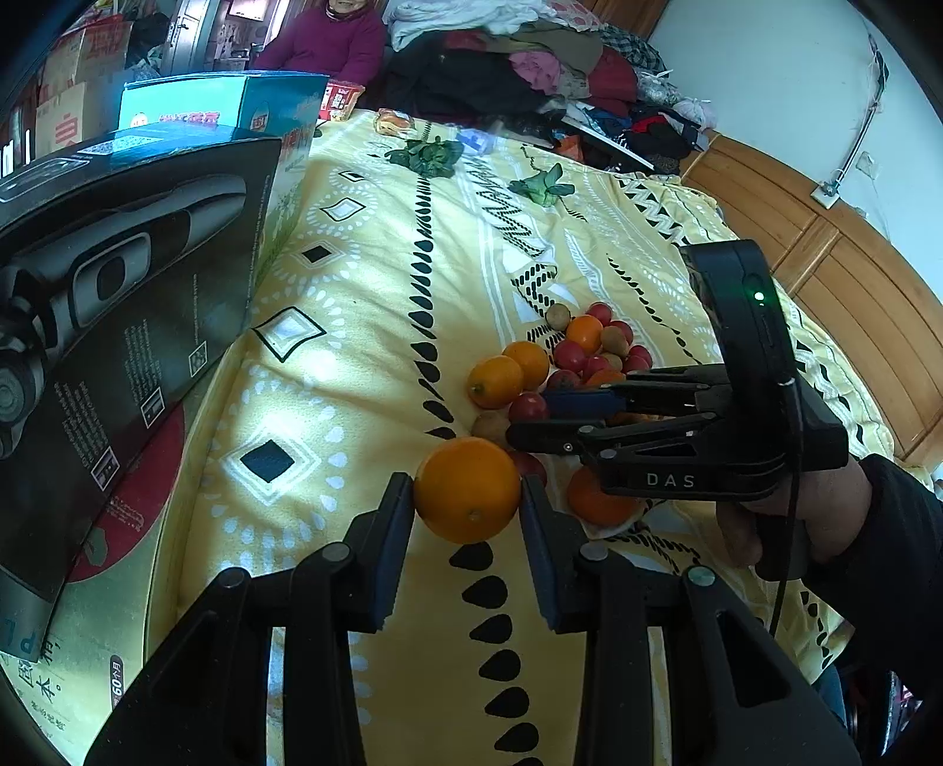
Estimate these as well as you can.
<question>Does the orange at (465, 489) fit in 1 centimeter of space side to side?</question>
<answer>No.</answer>
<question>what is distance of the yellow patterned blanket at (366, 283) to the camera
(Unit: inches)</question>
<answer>9.8 inches.</answer>
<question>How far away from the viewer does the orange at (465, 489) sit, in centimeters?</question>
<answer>10.4 centimeters.</answer>
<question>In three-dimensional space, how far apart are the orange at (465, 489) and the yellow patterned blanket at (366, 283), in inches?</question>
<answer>7.7 inches.</answer>
